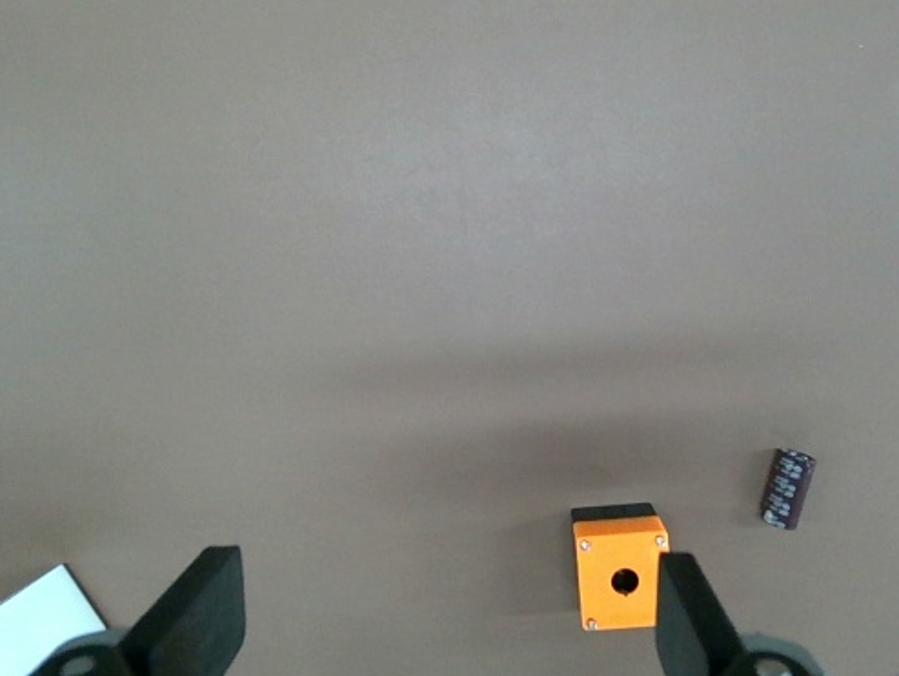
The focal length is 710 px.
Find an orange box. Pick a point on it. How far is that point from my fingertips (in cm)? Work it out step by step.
Where the fingertips would meet: pixel (456, 569), depth ≈ 16.4 cm
Orange box: pixel (621, 538), depth ≈ 55.3 cm
Forward = object depth - fingertip depth = 55.3 - 16.4 = 38.9 cm
Right of the fingertips ≈ 10.4 cm
Down from the fingertips ≈ 11.8 cm
Distance = √(forward² + right² + down²) = √(38.9² + 10.4² + 11.8²) = 42.0 cm
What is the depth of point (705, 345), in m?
0.594
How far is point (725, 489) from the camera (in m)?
0.606
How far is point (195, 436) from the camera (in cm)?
61.2
